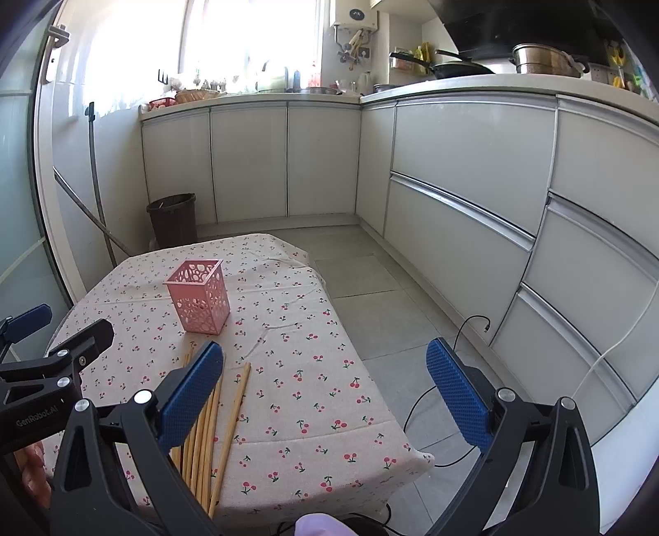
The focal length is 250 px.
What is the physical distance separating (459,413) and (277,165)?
136.3 cm

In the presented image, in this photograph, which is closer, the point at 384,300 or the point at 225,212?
the point at 384,300

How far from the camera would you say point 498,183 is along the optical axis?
1.614 feet

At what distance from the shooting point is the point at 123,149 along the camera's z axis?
2.573 ft

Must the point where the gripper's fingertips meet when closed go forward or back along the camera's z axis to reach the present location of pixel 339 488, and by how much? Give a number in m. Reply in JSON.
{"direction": "forward", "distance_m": 0.061}

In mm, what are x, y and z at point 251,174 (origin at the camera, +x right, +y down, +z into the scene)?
(-392, -519, 1237)

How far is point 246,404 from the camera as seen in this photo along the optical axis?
27.8 centimetres

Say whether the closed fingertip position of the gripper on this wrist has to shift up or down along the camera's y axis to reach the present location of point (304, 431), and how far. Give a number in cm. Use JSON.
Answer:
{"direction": "down", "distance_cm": 14.6}

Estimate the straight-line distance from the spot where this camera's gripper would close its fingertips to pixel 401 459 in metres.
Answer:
0.208

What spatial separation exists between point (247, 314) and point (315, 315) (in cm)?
12.1

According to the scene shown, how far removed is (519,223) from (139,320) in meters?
0.834

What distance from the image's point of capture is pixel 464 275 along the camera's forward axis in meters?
0.674

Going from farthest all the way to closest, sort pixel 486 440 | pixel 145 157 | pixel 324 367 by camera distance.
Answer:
pixel 145 157 → pixel 324 367 → pixel 486 440

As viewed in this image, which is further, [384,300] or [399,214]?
[399,214]

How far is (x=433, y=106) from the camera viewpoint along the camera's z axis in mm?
650

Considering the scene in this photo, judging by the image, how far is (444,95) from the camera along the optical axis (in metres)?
0.586

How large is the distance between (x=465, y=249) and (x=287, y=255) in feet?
1.650

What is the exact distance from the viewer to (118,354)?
1.007ft

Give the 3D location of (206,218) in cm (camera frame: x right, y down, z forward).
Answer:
(-66.6, -30.2, 129.1)

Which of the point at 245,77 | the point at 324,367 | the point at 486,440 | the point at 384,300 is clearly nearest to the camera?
the point at 486,440

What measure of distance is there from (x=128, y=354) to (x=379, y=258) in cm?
108.7

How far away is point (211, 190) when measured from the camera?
1.217 metres

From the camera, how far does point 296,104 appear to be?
1100 millimetres

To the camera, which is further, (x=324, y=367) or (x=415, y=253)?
(x=415, y=253)

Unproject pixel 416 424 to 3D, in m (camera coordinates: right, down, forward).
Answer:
(0.213, 0.354, 0.488)

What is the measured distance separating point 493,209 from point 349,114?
1.003 m

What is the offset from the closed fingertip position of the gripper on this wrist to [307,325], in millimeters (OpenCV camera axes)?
(-29, 50, 283)
